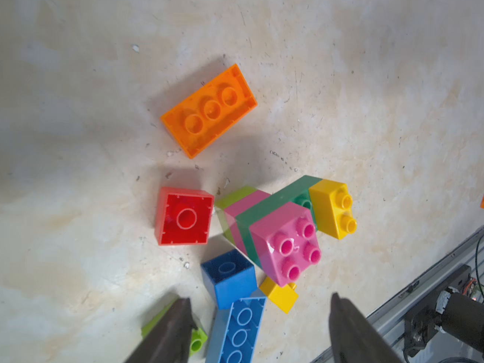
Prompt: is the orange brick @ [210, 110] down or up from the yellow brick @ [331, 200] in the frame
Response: up

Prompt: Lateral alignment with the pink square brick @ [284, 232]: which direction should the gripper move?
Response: right

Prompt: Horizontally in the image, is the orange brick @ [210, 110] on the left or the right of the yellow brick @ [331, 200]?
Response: left

